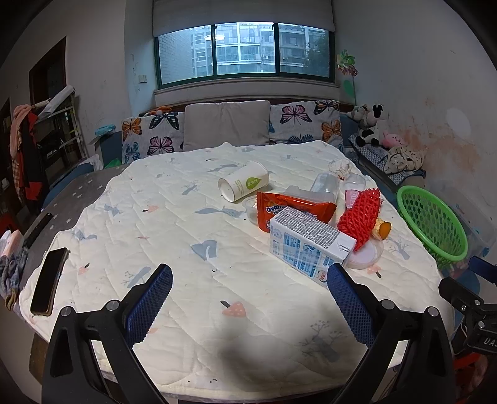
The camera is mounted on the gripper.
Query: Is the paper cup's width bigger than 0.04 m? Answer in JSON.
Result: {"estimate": true}
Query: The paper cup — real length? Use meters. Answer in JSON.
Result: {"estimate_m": 0.102}
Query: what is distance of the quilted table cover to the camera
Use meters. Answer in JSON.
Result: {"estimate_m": 0.190}
